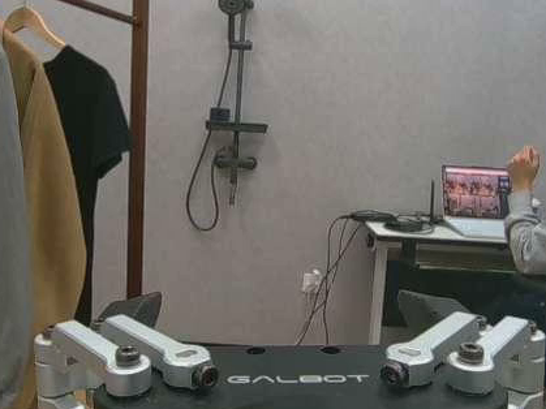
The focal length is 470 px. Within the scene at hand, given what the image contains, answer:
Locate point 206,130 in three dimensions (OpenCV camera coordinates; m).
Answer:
(-0.301, -0.335, 2.101)

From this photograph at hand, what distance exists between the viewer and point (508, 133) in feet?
7.079

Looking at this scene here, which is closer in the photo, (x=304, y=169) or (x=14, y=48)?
(x=14, y=48)

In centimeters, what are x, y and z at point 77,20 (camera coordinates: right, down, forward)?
(-86.7, -81.9, 198.3)

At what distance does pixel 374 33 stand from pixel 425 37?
225 mm

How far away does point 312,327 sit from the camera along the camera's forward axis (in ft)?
7.410

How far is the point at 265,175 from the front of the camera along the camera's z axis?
214.3 cm

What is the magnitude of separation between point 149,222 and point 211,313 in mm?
522

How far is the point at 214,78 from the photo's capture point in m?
2.062

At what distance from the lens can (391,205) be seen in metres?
2.186

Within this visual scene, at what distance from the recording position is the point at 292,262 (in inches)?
87.24

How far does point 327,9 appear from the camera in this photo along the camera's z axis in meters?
2.031

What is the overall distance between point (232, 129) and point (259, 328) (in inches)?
37.40

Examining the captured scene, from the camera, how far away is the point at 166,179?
2129 mm

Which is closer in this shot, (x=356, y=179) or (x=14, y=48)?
(x=14, y=48)

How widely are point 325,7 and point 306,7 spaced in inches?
3.14
